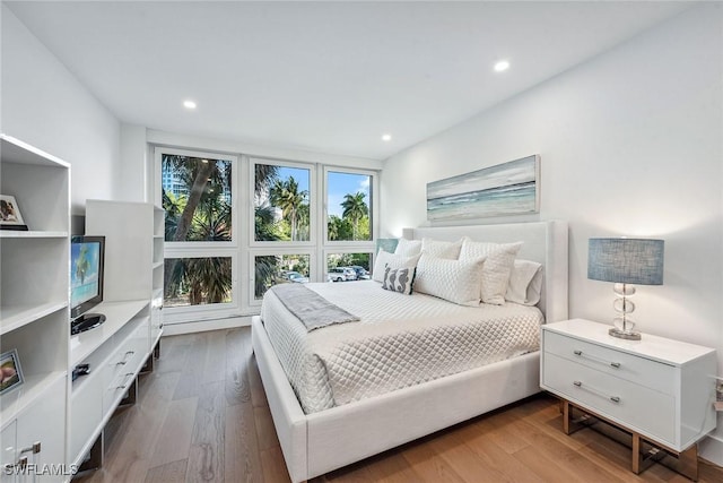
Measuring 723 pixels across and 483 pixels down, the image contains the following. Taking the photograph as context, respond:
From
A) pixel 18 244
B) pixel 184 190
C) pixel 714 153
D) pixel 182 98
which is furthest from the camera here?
pixel 184 190

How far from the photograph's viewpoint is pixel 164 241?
11.3ft

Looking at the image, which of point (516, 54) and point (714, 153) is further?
point (516, 54)

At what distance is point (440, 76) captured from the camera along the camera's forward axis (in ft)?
7.52

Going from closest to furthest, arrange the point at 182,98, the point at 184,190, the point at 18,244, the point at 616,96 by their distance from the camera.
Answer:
the point at 18,244, the point at 616,96, the point at 182,98, the point at 184,190

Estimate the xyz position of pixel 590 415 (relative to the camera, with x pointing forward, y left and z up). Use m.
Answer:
(1.92, -1.51, -1.15)

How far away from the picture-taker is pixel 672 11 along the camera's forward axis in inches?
66.0

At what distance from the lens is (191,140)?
11.8ft

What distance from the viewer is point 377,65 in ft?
7.01

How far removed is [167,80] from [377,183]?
10.4 feet

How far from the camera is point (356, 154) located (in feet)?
14.7

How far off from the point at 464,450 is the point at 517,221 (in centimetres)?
189

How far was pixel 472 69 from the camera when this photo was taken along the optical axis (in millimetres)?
2201

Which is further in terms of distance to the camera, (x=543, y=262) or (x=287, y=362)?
(x=543, y=262)

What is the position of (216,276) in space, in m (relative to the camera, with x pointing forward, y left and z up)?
(3.89, 1.94, -0.47)

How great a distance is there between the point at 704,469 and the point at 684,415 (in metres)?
0.47

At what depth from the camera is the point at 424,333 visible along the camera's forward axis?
5.71 ft

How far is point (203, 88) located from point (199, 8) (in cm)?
98

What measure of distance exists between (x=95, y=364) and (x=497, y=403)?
7.84 feet

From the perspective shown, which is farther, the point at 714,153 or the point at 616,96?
the point at 616,96

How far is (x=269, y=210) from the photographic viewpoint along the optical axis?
13.8 feet

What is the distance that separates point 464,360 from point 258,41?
2431 mm

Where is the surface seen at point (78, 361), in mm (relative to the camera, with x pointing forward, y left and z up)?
(1347, 1309, -554)
